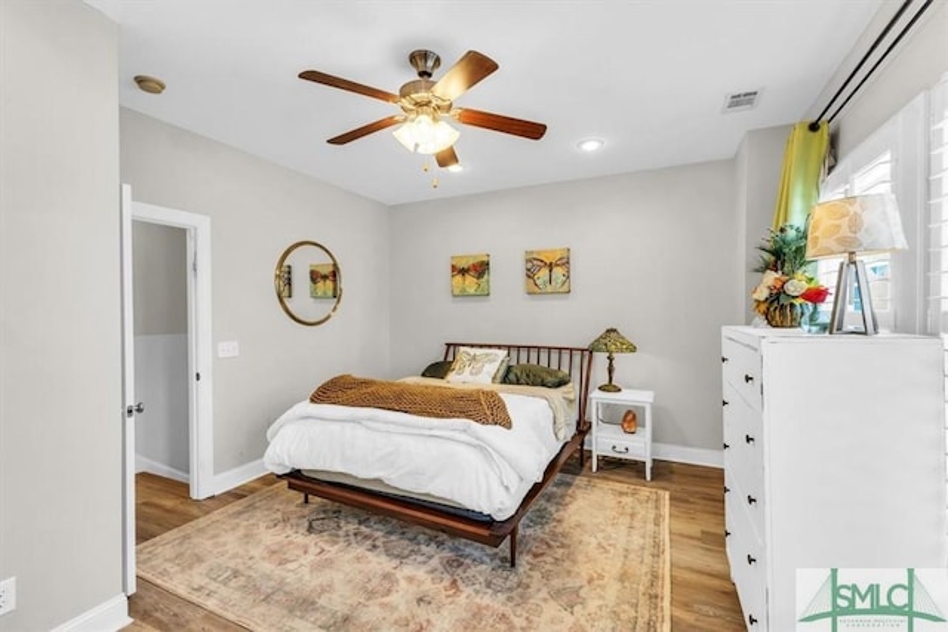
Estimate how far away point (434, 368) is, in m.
4.416
